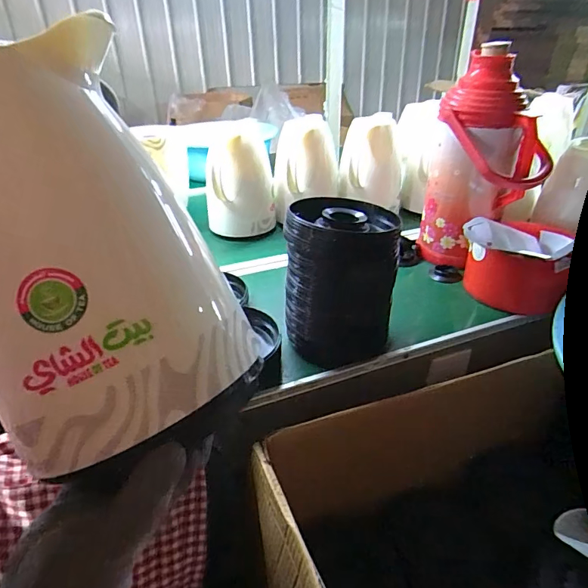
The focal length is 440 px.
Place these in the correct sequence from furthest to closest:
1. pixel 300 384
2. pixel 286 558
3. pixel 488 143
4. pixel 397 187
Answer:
1. pixel 397 187
2. pixel 488 143
3. pixel 300 384
4. pixel 286 558

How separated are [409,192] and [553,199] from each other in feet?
1.260

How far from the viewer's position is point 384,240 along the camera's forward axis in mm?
548

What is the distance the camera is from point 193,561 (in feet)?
1.358

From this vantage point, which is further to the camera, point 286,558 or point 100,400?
point 286,558

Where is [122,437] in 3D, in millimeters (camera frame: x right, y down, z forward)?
(-88, 73, 224)

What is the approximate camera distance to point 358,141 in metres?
1.011

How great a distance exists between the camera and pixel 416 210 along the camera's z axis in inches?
45.98

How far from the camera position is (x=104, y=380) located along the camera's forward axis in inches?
8.63

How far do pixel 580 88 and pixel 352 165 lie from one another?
167.6cm

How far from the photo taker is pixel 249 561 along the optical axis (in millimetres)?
638

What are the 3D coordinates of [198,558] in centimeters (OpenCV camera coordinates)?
(-9.1, 25.3, 41.7)

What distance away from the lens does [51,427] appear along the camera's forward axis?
0.223m

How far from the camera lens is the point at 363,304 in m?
0.599

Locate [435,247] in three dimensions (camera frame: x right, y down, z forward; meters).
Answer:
(0.293, -0.096, 0.901)

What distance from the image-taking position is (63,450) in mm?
223

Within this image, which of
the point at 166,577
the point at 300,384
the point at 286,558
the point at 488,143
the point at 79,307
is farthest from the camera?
the point at 488,143

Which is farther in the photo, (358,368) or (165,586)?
(358,368)

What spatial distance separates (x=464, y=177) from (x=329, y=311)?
402 millimetres

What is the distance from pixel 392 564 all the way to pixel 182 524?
40.8cm

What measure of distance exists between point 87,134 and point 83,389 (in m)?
0.150

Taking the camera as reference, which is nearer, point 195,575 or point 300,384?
point 195,575

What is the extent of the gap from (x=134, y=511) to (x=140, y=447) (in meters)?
0.034
